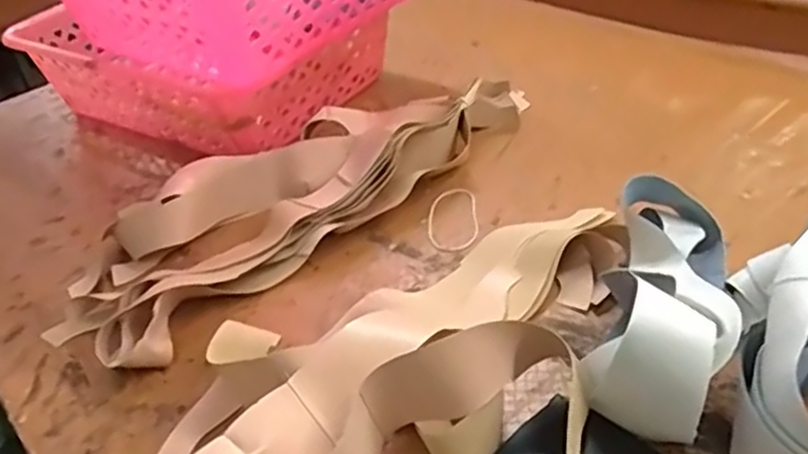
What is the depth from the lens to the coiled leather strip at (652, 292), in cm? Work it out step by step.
Opposite edges: (694, 199), (637, 435)
Actual span across the line of sight: about 17.1 cm
Span in pixels = sqrt((694 - 637)^2 + (435 - 199)^2) = 243 px
Focal length: about 700 px
Distance = focal length * actual span / span in pixels = 700 * 17.1 / 243 = 49.3 cm
